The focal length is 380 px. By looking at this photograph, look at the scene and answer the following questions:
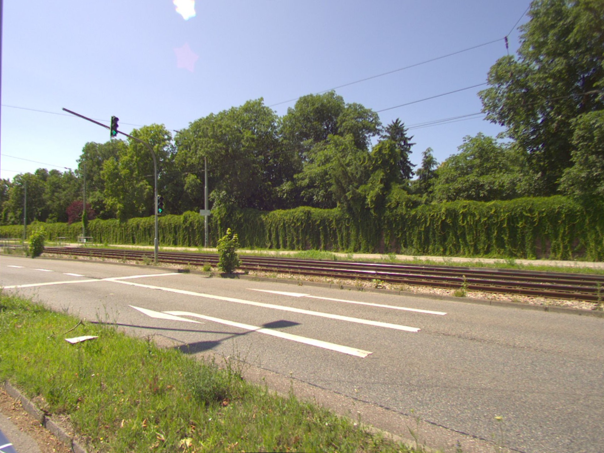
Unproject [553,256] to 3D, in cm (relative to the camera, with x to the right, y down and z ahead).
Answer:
(1176, 138, 1872)

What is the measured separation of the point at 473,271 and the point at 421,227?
7.58 meters

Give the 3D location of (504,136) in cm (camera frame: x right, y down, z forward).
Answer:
(1211, -524, 2367)

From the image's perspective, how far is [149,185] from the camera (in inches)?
1755

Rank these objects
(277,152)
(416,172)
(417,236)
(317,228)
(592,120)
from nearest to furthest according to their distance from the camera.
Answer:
1. (592,120)
2. (417,236)
3. (317,228)
4. (277,152)
5. (416,172)

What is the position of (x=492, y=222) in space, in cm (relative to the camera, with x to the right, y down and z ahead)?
(964, -17, 1999)

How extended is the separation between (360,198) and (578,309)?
1684cm

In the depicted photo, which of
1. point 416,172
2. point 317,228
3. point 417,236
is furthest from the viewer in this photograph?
point 416,172

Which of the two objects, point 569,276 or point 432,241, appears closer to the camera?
point 569,276

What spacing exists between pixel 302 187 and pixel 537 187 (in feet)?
62.9

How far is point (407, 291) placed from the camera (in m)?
9.55

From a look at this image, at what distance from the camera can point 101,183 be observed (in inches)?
2143

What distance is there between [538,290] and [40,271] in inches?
684

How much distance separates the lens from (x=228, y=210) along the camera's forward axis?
31300mm

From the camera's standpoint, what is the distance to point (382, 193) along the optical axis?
23.7 m

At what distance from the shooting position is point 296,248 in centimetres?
2740

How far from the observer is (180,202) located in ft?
145

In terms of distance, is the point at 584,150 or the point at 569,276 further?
the point at 584,150

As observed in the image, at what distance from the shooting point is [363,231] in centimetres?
2425

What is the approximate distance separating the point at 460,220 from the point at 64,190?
71470 mm

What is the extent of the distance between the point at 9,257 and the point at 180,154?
24.2 m

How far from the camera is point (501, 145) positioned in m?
28.8

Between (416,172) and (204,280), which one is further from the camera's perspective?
(416,172)
